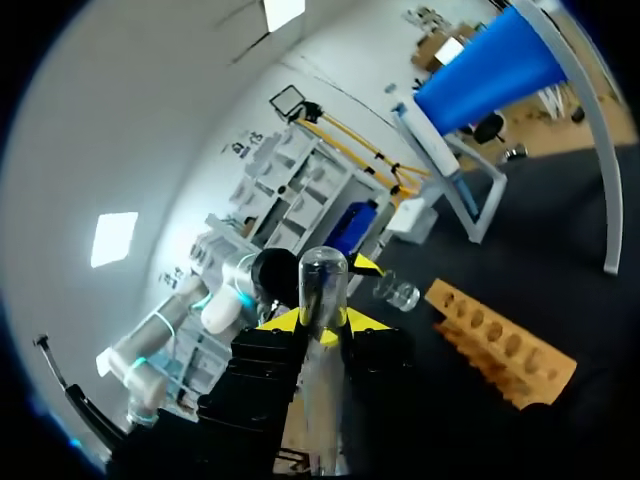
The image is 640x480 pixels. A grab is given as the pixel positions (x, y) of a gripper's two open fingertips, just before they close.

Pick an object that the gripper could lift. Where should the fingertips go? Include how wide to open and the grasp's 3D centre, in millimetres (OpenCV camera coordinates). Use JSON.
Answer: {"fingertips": [[383, 306], [404, 273]], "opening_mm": 82, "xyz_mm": [147, 119, 415]}

